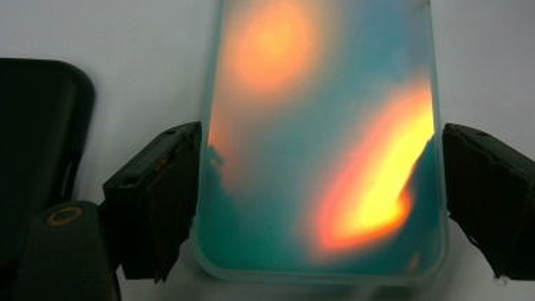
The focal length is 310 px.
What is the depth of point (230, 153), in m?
0.090
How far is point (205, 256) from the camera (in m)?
0.084
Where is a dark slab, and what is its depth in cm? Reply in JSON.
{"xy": [31, 167], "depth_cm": 9.2}
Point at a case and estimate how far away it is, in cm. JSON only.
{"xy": [321, 123], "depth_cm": 9.2}
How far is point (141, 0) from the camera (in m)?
0.118
